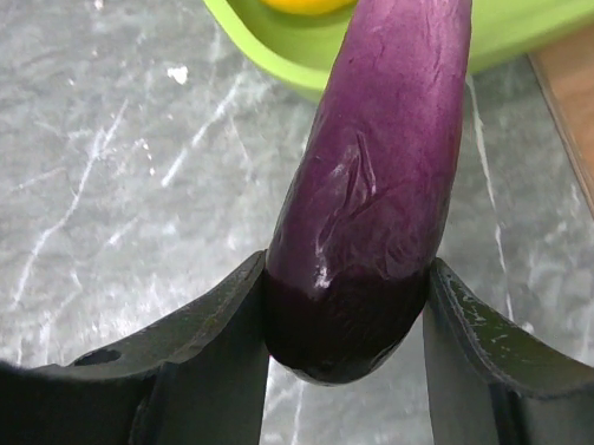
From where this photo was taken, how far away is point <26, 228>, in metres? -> Around 0.312 metres
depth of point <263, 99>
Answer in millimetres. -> Around 315 millimetres
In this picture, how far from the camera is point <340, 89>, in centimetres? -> Around 12.9 centimetres
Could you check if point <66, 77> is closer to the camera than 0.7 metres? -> Yes
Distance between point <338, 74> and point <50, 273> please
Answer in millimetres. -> Around 238 millimetres
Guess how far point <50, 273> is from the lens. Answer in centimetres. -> Around 30.8 centimetres
